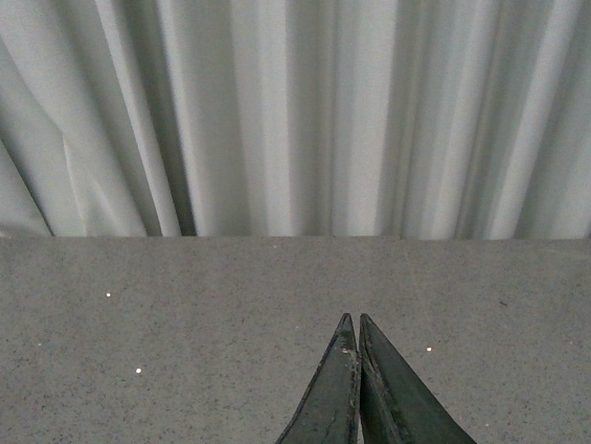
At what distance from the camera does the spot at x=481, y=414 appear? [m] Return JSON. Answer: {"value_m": 0.382}
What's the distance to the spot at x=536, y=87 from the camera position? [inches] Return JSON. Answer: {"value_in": 21.3}
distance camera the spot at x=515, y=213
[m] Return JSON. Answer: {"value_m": 0.647}
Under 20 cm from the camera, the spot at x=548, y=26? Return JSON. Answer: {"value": false}
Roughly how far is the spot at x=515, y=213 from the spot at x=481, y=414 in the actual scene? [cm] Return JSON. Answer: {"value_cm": 37.2}
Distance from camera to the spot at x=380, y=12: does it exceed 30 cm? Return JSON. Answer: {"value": true}
